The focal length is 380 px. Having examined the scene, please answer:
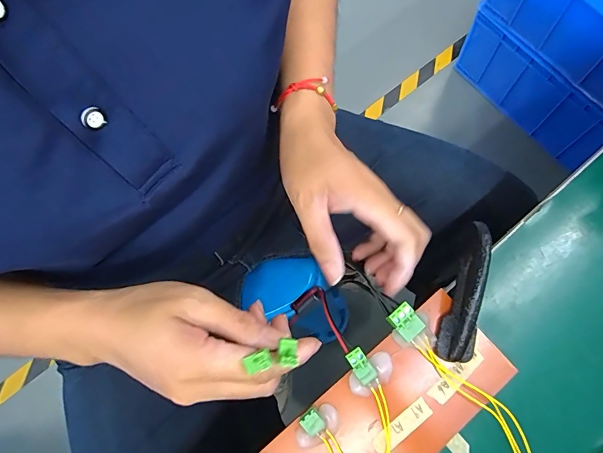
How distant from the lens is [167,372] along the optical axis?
0.768ft

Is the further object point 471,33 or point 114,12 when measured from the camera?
point 471,33

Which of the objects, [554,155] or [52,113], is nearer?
[52,113]

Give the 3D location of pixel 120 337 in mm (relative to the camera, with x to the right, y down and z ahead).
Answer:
(-113, 69, 249)

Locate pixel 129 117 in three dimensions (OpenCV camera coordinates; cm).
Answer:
(-9.0, -5.8, 21.0)

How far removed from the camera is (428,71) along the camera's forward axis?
1.215 metres

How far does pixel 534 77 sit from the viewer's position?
0.942 m

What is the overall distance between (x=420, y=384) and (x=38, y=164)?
253 millimetres

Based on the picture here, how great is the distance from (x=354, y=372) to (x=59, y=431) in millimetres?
1136

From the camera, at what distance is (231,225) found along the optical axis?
0.384m

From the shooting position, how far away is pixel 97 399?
1.320 feet

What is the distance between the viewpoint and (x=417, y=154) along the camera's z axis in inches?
19.51

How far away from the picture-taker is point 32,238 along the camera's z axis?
213mm

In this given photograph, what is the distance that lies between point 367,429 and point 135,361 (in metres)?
0.153

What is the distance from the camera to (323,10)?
0.339m

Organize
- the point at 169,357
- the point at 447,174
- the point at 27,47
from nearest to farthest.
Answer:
the point at 27,47 → the point at 169,357 → the point at 447,174

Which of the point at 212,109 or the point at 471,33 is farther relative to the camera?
the point at 471,33

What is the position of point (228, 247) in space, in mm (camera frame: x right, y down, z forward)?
(-75, 22, 410)

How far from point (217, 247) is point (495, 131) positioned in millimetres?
1064

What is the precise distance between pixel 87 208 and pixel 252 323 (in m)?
0.118

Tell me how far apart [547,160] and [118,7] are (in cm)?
117.7

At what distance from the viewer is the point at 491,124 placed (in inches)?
45.23

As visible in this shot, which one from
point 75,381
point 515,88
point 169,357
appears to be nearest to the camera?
point 169,357
